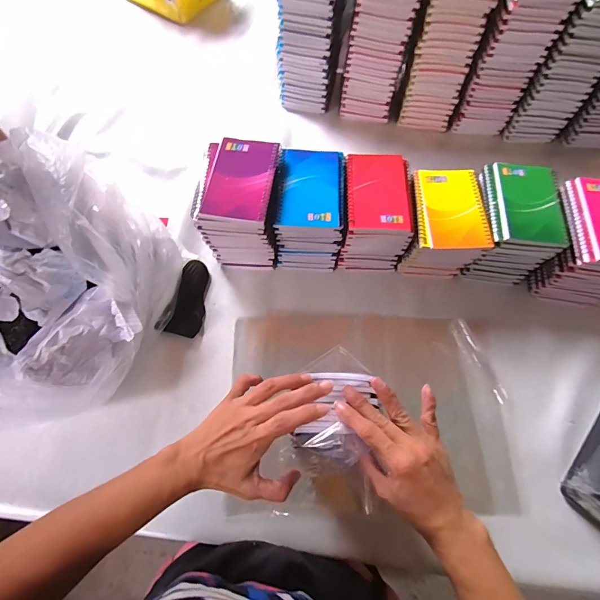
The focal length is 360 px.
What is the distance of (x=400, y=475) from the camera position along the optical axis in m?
0.317

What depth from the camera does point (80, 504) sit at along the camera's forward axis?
0.314 m

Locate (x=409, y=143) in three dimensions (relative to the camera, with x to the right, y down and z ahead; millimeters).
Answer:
(213, -306, 707)

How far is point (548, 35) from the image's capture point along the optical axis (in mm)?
539

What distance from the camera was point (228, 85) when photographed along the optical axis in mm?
718

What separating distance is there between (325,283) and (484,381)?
265 millimetres

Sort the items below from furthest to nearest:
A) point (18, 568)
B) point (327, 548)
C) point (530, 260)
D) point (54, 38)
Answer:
point (54, 38) → point (530, 260) → point (327, 548) → point (18, 568)

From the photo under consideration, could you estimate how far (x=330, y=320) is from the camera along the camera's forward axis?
1.747ft

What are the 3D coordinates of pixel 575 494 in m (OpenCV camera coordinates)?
(0.324, 0.229, 0.425)

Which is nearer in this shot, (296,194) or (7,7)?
(296,194)

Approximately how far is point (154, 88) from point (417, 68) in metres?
0.493

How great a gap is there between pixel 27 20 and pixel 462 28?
0.871m

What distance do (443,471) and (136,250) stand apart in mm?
440

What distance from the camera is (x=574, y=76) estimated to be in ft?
1.902

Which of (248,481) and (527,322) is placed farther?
(527,322)

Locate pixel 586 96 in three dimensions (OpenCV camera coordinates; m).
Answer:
(0.478, -0.339, 0.602)

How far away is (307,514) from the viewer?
442 mm

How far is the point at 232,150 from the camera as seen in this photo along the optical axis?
1.598 ft

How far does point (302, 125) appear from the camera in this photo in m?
0.698

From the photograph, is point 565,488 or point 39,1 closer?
point 565,488

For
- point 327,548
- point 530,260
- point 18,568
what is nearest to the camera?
point 18,568

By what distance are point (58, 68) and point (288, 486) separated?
0.874 metres

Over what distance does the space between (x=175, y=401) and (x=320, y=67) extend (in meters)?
0.595
